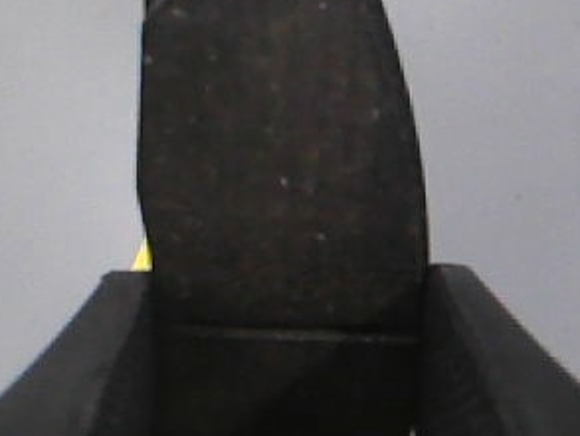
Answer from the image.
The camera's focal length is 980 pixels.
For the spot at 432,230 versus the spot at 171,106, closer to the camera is the spot at 171,106.
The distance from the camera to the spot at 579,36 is 1.98 meters.
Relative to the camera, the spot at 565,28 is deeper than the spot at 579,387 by 1.90 meters.
